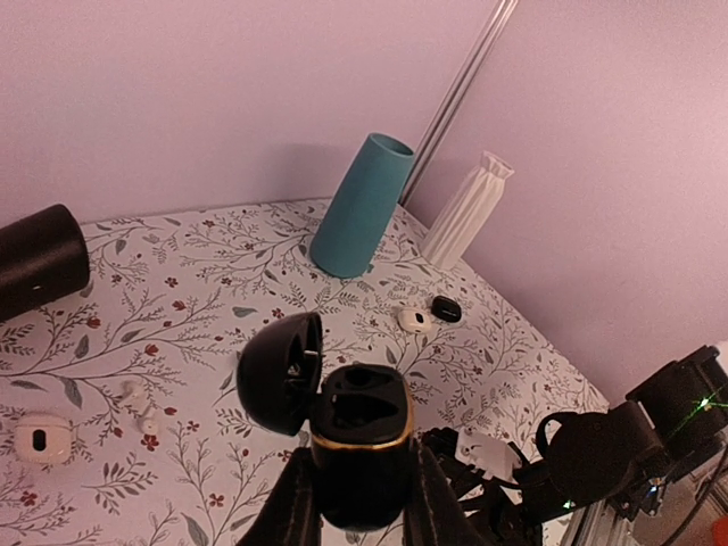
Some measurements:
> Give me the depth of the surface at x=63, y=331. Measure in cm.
Its depth is about 32.1 cm.
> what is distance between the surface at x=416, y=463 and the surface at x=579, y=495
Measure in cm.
Around 18.3 cm.
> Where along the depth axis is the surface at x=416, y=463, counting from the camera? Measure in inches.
3.3 in from the camera.
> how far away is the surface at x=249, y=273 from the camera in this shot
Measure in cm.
52.0 cm or so.
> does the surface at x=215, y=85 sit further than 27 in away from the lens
No
